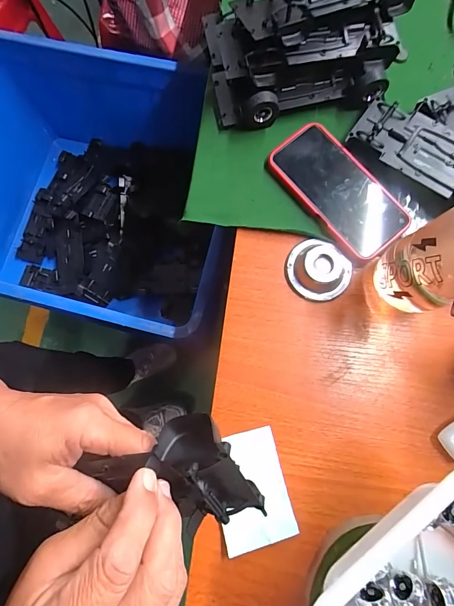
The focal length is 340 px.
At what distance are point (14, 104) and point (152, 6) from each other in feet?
1.39

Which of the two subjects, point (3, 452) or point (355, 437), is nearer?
point (3, 452)

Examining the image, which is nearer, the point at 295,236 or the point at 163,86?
the point at 295,236

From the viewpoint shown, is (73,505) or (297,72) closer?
(73,505)

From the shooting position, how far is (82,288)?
799 millimetres

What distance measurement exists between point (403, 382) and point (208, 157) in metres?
0.33

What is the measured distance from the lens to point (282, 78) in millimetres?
380

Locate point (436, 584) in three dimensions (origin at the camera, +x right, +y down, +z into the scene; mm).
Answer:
(159, 213, 256)

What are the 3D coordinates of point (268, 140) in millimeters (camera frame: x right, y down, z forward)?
(50, -196, 408)

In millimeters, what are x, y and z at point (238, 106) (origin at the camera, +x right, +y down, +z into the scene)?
(14, -225, 386)

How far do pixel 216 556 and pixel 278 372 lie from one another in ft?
0.61

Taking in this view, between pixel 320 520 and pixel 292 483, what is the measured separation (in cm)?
4.3

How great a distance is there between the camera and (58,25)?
934 millimetres

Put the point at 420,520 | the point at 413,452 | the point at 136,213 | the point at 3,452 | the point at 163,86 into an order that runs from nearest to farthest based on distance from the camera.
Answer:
1. the point at 3,452
2. the point at 420,520
3. the point at 413,452
4. the point at 163,86
5. the point at 136,213

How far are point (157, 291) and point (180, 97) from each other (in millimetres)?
409

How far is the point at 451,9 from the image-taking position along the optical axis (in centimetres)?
43.0

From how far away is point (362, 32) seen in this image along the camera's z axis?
1.205 ft

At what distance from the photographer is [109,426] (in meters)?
0.21

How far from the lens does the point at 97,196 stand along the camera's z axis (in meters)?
0.81

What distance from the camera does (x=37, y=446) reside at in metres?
0.19

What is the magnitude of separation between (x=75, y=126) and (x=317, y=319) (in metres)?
0.83

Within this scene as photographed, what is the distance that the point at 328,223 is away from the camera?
374mm

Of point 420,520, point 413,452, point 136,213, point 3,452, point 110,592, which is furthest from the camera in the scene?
point 136,213
